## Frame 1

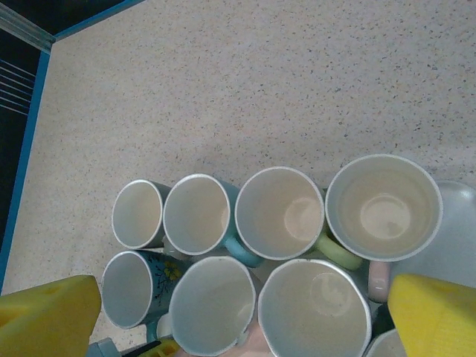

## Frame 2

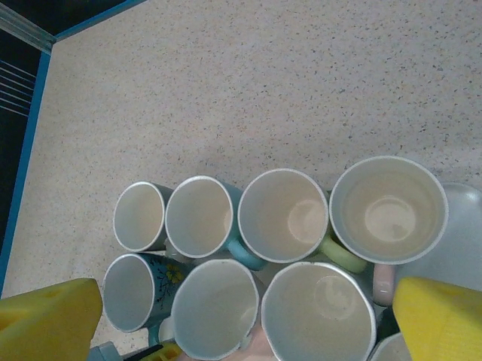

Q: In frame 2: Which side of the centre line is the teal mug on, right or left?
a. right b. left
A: b
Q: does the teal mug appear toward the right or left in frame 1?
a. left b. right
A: a
